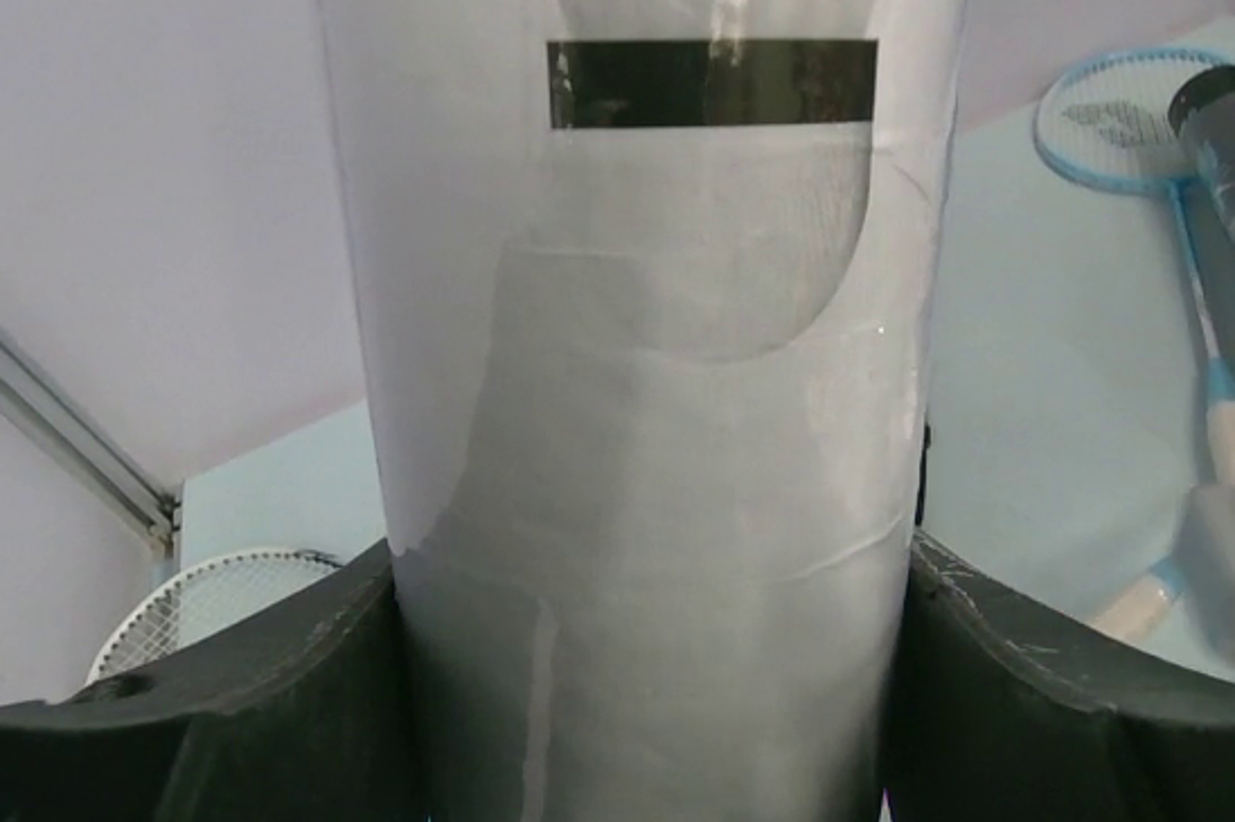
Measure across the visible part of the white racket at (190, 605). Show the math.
Real size ≈ 14.8 cm
Edges: (105, 646), (304, 552)
Size in the image = √((304 - 105)² + (646 - 552)²) = 220 px
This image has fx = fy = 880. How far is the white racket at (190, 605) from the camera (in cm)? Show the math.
Distance = focal length × real size / size in the image = 880 × 14.8 / 220 = 59.2 cm
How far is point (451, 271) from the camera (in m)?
0.073
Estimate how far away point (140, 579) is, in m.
0.727
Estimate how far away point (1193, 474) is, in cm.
53.2
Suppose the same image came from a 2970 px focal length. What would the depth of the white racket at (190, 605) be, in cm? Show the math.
Distance = focal length × real size / size in the image = 2970 × 14.8 / 220 = 199.8 cm
